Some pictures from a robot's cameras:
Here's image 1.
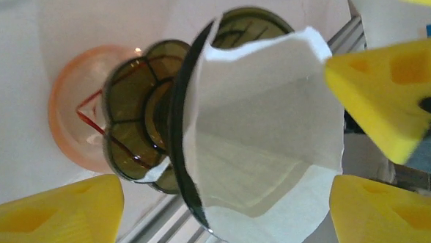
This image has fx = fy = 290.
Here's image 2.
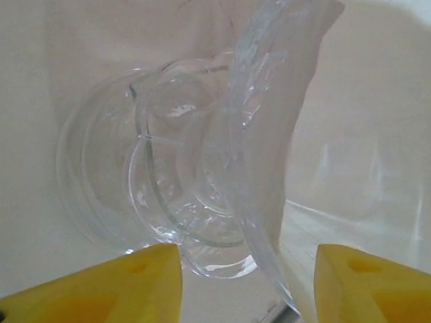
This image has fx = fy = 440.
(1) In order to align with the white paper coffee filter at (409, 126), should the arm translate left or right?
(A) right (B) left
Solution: A
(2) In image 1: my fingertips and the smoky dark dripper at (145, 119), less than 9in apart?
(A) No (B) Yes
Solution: B
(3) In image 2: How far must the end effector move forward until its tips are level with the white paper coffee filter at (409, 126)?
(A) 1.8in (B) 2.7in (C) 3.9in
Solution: B
